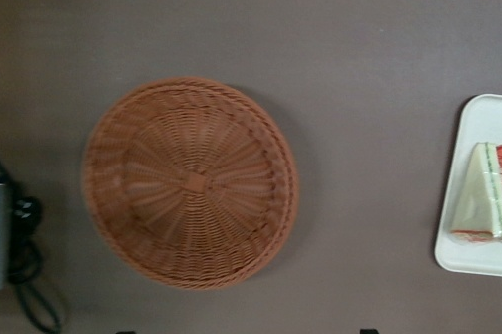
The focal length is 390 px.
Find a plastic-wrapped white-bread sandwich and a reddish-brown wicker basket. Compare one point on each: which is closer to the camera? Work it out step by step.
Plastic-wrapped white-bread sandwich: at (487, 214), depth: about 50.1 cm
Reddish-brown wicker basket: at (191, 176), depth: about 56.0 cm
Compare the depths: 50.1 < 56.0
Closer to the camera: plastic-wrapped white-bread sandwich
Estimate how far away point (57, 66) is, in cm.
54.1
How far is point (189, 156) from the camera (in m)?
0.554
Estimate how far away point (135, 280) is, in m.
0.610
